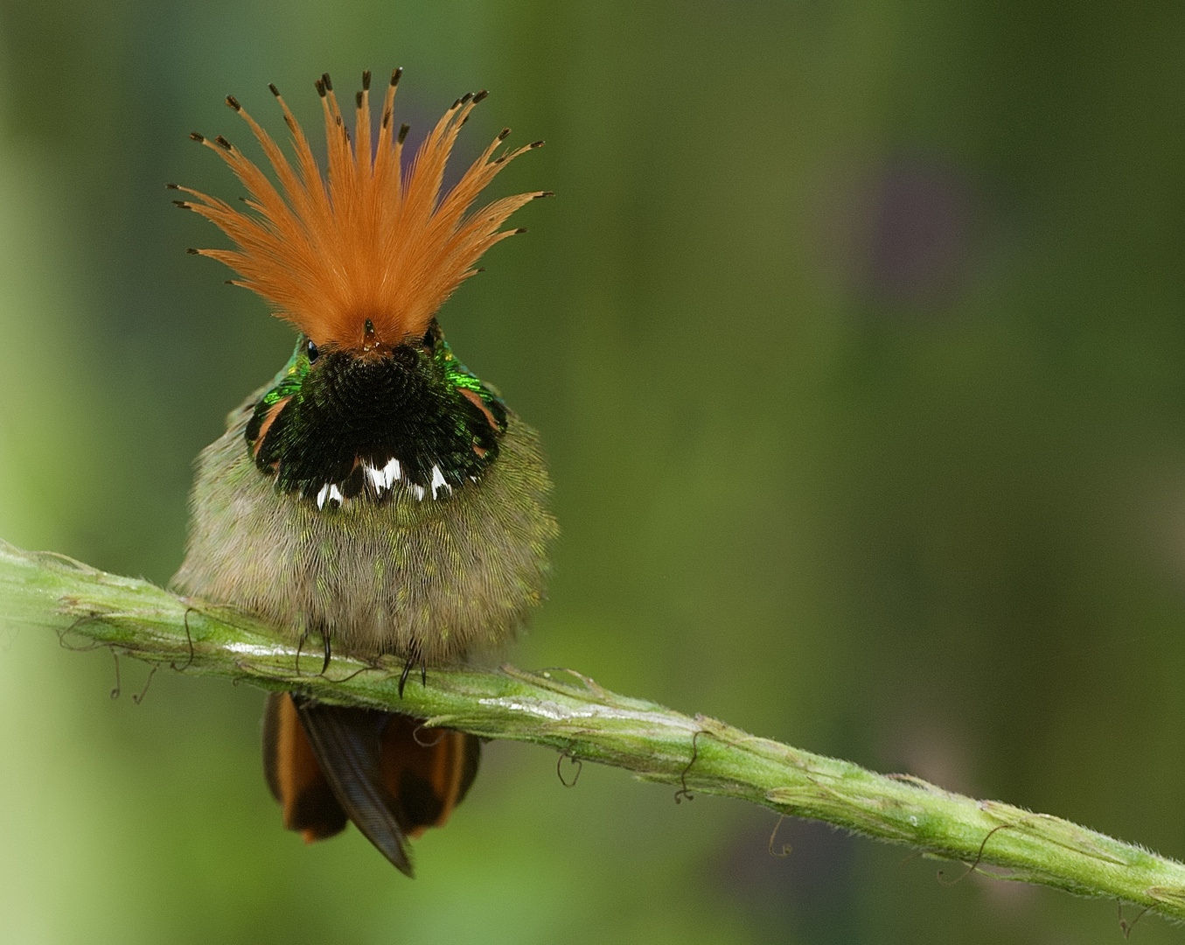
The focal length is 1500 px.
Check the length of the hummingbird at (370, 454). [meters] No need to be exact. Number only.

0.07

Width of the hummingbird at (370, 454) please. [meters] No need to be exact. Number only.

0.03

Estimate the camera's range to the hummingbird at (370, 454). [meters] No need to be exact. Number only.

0.12

